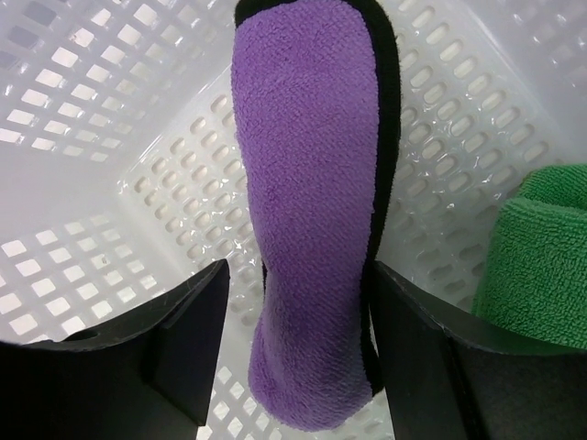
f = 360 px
- How far are the fingers' ends from the purple towel seen at x=316, y=64? Answer in centimeters. A rough figure will do.
- 8 cm
- Horizontal alignment with the white lattice basket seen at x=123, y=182 requires moving which way, left or right?
- Left
- Where does the green towel seen at x=533, y=288 sit laterally compared with the fingertips? Answer in centimeters. A rough figure will do.
- 7 cm to the right
- i need the depth for the white lattice basket
Answer in centimeters. A rough figure will do.
- 20 cm
- To grab the black edging seen at x=376, y=18, do I steer left or right?
- Right
